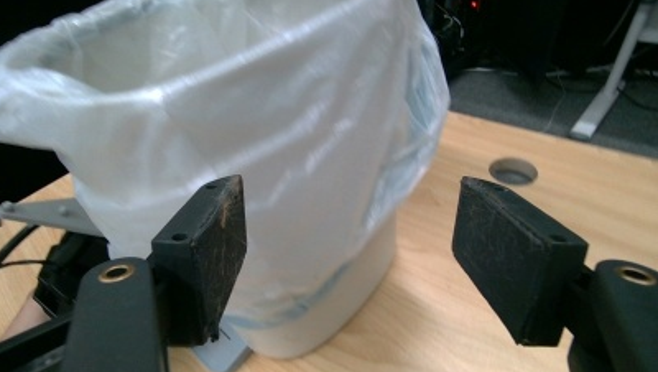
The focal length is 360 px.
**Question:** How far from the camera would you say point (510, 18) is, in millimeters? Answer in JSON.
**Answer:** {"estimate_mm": 1582}

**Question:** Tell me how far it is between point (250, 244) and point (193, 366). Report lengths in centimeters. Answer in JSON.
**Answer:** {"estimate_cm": 19.4}

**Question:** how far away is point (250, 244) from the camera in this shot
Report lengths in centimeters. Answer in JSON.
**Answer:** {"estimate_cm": 16.6}

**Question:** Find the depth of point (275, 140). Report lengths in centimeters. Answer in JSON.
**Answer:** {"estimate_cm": 14.5}

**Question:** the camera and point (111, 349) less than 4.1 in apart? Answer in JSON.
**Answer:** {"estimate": true}

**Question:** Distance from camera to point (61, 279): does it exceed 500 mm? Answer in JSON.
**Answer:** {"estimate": false}

